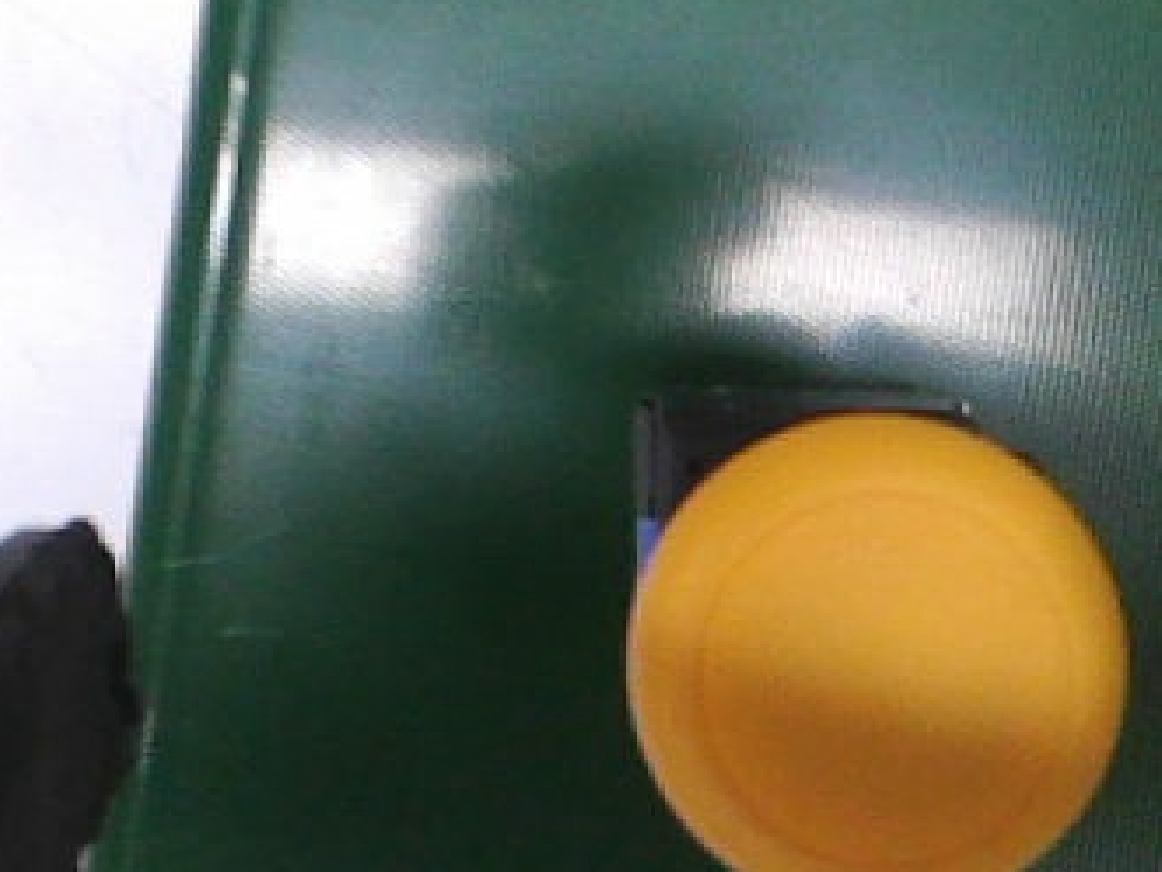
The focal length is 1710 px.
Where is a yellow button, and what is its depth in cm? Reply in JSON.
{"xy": [876, 677], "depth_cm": 12.6}
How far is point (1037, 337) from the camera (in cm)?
20.5
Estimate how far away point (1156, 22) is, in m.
0.204
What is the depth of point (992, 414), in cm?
20.5
